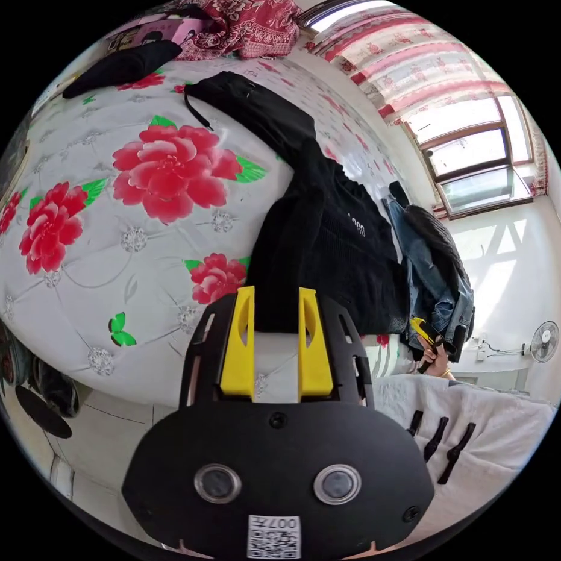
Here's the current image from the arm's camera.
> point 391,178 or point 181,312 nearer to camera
Should be point 181,312.
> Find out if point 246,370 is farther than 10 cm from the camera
nope
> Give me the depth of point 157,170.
I'd say 16.5 cm.
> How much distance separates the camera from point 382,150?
About 121.4 cm from the camera.
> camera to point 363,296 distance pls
34.3 cm.
